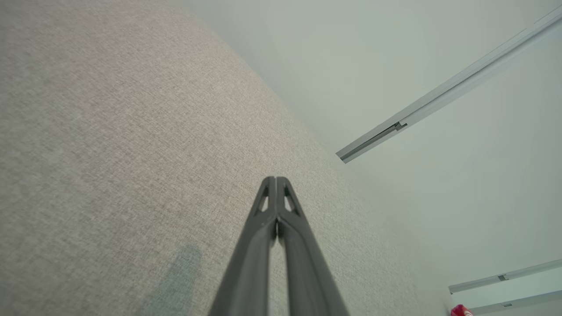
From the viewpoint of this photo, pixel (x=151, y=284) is 0.122m away.
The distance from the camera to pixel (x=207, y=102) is 0.234m.
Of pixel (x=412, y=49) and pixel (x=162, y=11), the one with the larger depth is pixel (x=412, y=49).
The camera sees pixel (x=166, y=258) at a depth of 0.133m.
